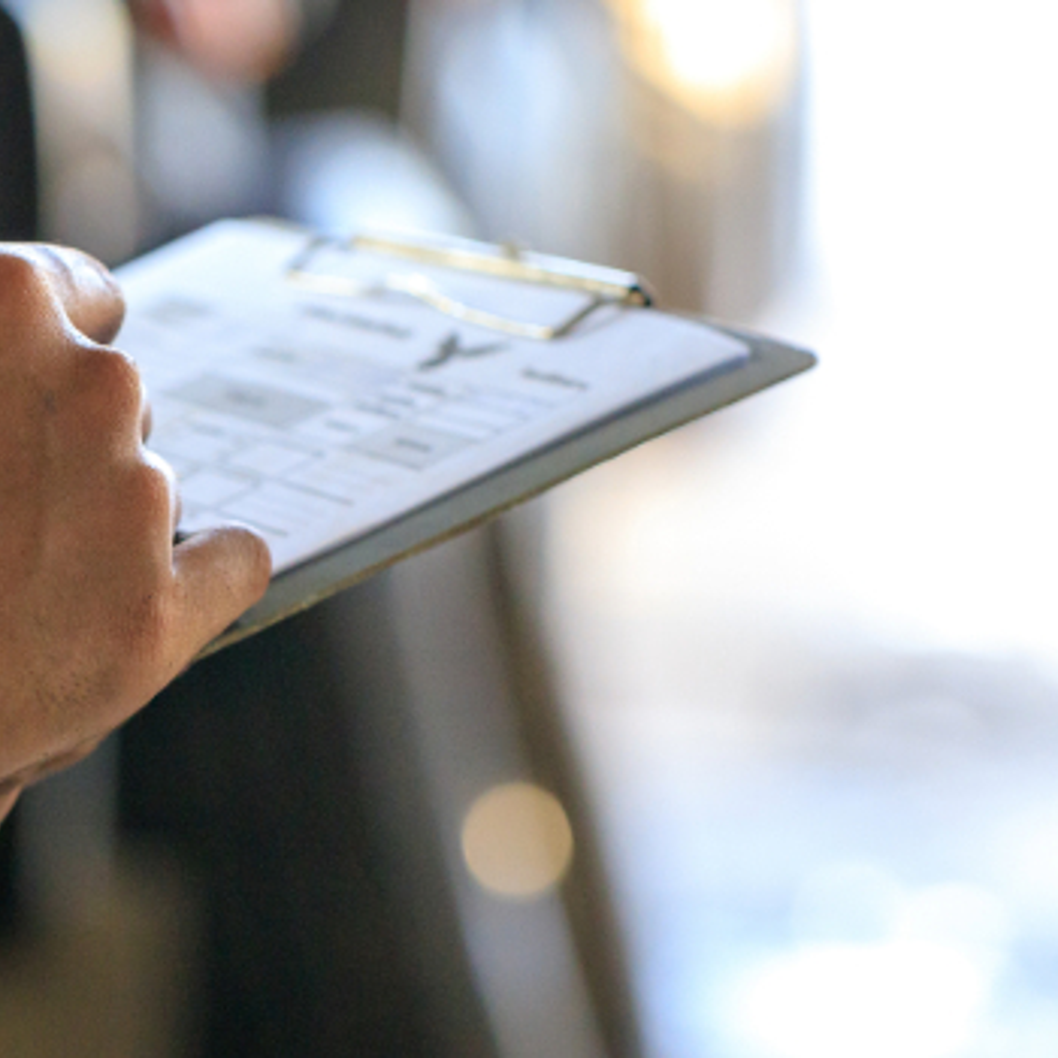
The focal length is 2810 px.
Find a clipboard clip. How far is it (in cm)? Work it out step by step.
Position in the image: (473, 264)
Edge pixels: (291, 258), (648, 297)
Apparent span = √((648 - 291)² + (297 - 258)²) = 359 px
Real span ≈ 7.0 cm
Distance from the camera = focal length × real span / apparent span = 2810 × 7.0 / 359 = 54.8 cm
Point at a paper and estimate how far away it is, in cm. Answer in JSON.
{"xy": [225, 430], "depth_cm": 51.4}
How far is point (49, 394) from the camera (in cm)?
42.2
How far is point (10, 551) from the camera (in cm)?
41.7
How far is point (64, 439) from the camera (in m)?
0.422
